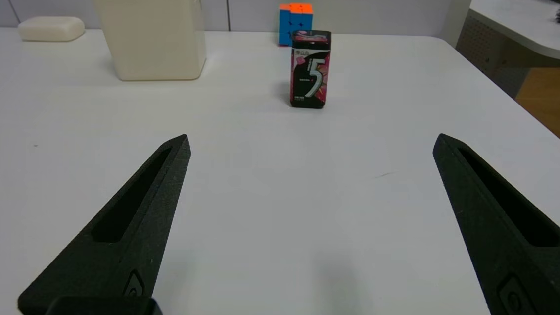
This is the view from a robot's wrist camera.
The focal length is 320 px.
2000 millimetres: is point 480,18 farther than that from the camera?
No.
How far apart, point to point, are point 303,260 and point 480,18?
~805 millimetres.
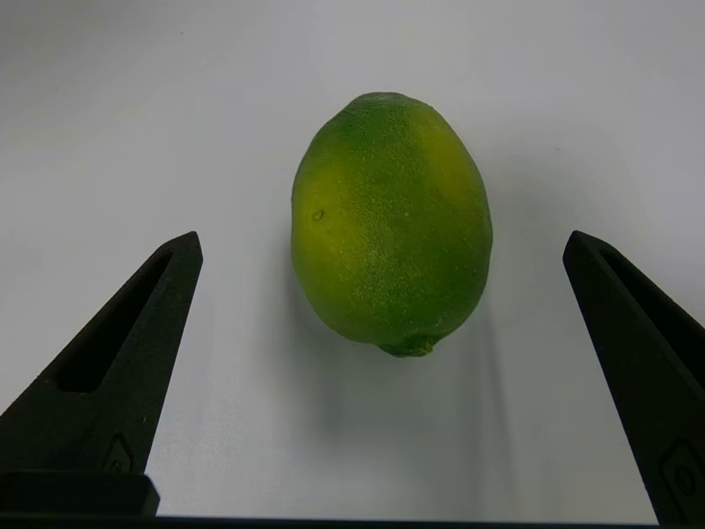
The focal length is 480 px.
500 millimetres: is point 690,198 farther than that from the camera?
No.
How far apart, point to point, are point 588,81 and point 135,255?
~213 millimetres.
